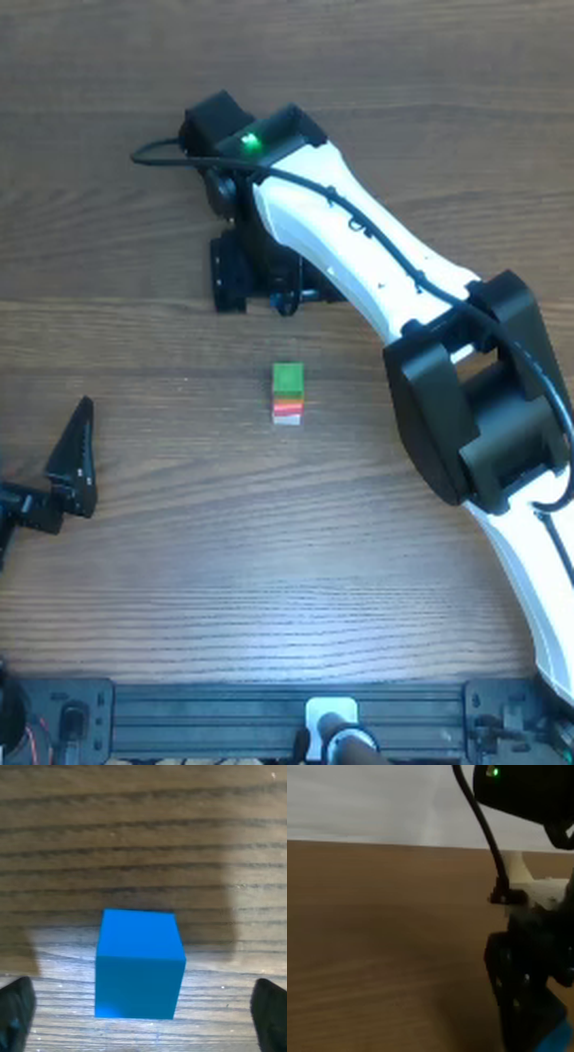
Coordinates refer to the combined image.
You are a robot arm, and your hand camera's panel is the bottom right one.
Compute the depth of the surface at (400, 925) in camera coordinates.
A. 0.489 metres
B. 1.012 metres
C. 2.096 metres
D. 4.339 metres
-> A
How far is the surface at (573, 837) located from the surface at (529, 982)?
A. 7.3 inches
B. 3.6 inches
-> B
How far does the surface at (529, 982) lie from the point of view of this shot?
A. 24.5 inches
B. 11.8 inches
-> B
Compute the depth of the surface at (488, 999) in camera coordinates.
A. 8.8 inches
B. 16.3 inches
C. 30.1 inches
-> B
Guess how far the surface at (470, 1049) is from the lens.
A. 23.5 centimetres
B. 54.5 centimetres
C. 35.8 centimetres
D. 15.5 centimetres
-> C
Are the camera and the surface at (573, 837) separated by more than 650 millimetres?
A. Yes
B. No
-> B
